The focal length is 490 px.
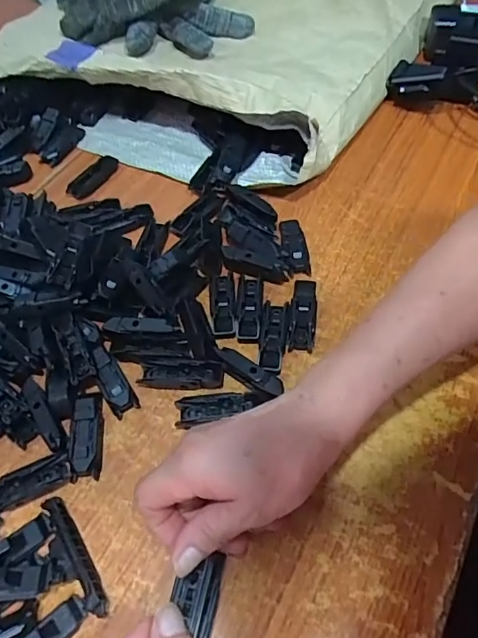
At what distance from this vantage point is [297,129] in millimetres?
488

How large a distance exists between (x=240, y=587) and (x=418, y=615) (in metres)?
0.108

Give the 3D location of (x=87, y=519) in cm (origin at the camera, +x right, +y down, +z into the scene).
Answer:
(-10.5, 13.9, 34.4)

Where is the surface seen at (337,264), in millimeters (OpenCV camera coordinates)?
(91, -51, 455)

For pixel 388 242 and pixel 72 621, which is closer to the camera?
pixel 72 621

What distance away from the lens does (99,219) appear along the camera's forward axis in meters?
0.494

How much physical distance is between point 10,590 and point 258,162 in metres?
0.435

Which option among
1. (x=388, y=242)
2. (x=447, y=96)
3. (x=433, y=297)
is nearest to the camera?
(x=433, y=297)

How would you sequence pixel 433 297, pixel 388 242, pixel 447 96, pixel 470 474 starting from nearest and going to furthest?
pixel 433 297 → pixel 470 474 → pixel 388 242 → pixel 447 96

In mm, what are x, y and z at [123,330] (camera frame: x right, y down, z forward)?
(-96, 9, 408)

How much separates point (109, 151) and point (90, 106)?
0.238 ft

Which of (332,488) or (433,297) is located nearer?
(433,297)

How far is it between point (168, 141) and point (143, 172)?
0.056 meters

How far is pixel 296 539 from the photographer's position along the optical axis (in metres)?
0.330

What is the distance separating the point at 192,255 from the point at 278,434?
0.209m

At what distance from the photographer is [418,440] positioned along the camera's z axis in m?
0.359

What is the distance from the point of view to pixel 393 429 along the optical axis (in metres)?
0.364

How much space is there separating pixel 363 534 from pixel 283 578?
5.9 cm

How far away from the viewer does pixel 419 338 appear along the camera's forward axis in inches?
11.39

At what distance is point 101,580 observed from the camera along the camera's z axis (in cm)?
32.3

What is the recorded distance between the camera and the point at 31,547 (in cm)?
33.2

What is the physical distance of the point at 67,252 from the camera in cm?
44.2

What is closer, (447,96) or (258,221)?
(258,221)
